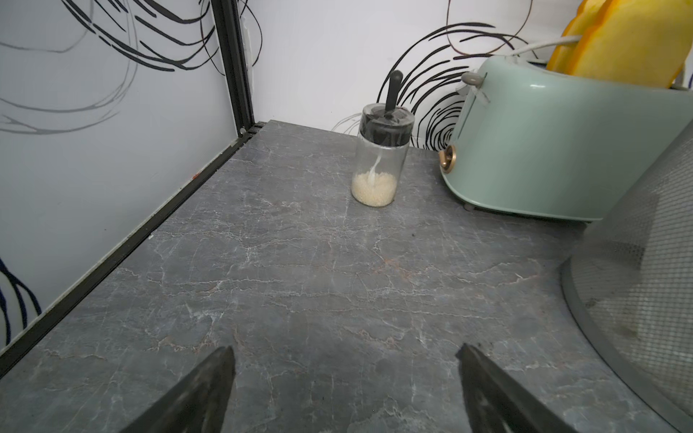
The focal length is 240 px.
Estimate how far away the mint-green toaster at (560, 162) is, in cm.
26.5
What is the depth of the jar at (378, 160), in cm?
28.2
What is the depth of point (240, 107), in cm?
48.9
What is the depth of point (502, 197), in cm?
31.4
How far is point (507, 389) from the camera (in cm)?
6.9
